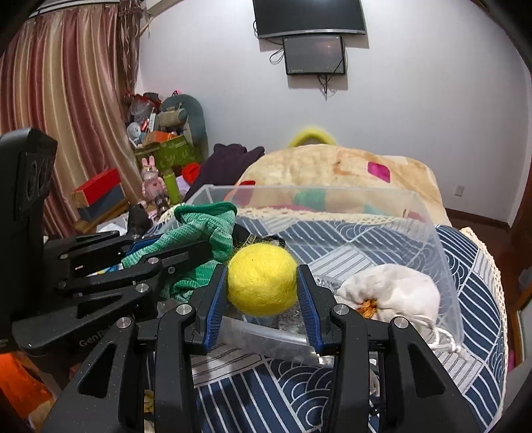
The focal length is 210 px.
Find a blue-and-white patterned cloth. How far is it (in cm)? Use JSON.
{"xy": [252, 393], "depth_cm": 11.8}
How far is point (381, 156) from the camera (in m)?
0.645
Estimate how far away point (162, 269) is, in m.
0.108
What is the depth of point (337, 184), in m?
0.549
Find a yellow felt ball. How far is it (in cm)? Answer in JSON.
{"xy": [261, 275], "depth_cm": 10.7}
